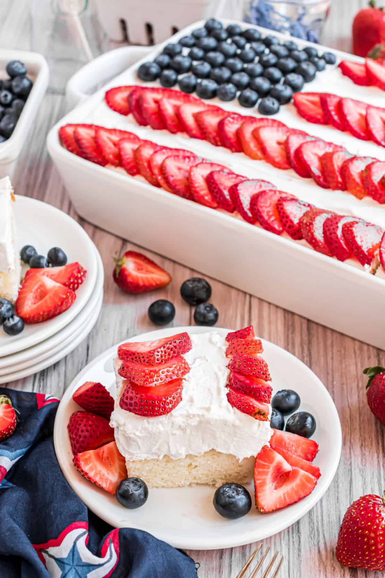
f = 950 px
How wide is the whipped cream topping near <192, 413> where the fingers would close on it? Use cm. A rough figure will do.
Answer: 8 centimeters
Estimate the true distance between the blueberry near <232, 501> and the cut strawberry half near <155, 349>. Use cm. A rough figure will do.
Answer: 9 centimeters
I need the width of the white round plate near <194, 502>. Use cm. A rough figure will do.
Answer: 15 centimeters
